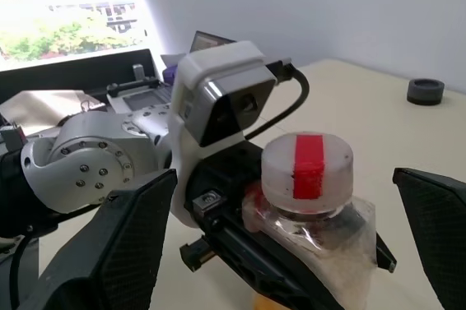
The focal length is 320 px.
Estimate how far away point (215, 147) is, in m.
0.182
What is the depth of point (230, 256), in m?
0.146
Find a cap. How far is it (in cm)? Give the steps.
Location: (307, 178)
Opposite edges: (262, 172), (352, 172)
Apparent size = 352 − 262 = 90 px
Real size ≈ 3.4 cm
Depth = focal length × real size / apparent size = 320 × 3.4 / 90 = 12.1 cm
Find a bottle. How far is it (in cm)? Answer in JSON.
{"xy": [301, 202], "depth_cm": 12.0}
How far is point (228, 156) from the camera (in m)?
0.183
